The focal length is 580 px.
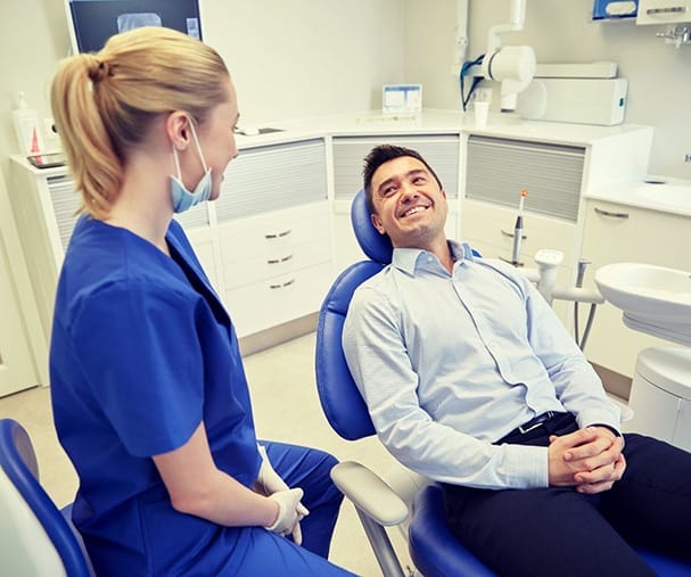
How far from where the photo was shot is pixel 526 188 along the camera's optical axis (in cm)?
249

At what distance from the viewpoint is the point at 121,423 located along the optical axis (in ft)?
2.67

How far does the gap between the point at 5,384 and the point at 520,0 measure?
284cm

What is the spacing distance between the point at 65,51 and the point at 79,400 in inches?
79.8

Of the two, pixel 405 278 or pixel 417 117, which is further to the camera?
pixel 417 117

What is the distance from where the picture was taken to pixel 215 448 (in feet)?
3.29

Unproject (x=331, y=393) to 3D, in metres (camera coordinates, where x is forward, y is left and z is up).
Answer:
(1.26, 0.03, -0.23)

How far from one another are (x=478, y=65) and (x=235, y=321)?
1797mm

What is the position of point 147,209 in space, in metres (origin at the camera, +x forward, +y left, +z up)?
(0.89, 0.30, 0.12)

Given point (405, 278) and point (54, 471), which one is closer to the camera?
point (405, 278)

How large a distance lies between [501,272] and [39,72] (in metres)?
2.02

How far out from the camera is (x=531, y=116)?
2762 mm

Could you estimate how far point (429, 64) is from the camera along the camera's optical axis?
10.9 feet

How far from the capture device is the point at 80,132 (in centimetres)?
84

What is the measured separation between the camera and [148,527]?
92 centimetres

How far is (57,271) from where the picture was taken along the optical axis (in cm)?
218

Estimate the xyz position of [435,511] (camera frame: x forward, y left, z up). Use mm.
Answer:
(1239, -192, -477)

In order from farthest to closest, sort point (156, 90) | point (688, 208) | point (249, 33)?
point (249, 33), point (688, 208), point (156, 90)

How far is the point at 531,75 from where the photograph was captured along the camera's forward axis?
103 inches

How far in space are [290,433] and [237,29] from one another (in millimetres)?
1913

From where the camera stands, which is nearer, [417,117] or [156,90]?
[156,90]

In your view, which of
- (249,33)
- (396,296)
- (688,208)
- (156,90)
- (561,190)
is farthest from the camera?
(249,33)

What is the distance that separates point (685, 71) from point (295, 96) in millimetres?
1810
